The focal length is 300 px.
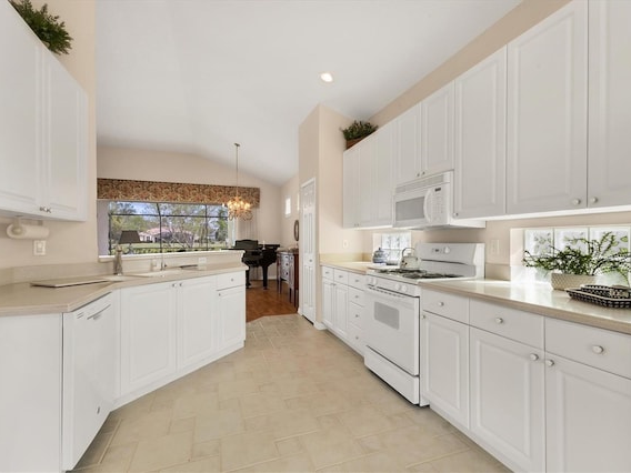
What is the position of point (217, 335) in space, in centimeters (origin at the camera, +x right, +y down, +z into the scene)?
(-98, 100, 308)

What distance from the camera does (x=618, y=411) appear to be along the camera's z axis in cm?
108

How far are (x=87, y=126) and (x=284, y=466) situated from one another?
2.78m

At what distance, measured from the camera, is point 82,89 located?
2376 mm

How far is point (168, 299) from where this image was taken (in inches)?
102

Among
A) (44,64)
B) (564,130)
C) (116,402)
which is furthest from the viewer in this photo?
(116,402)

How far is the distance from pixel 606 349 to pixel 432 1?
8.11 ft

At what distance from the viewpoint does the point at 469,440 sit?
1.82m

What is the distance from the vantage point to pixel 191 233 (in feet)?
29.2

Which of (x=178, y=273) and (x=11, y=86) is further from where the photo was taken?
(x=178, y=273)

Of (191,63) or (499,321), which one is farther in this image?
(191,63)

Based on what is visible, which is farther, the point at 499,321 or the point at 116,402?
the point at 116,402

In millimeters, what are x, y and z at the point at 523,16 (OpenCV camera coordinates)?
(1461, -1544, 2069)

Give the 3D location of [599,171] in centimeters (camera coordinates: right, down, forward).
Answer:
(132, -30, 136)

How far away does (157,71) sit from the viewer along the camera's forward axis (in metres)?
4.41

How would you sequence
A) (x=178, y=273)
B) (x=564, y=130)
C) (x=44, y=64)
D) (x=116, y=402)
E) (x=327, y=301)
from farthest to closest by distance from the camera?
(x=327, y=301) > (x=178, y=273) > (x=116, y=402) > (x=44, y=64) > (x=564, y=130)

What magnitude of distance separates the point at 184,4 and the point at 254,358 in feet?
11.7

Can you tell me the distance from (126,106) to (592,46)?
6526mm

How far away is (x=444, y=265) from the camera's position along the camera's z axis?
104 inches

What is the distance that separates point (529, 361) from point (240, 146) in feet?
21.9

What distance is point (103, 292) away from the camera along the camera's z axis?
196cm

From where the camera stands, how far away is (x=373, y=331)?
8.96 ft

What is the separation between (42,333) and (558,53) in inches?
116
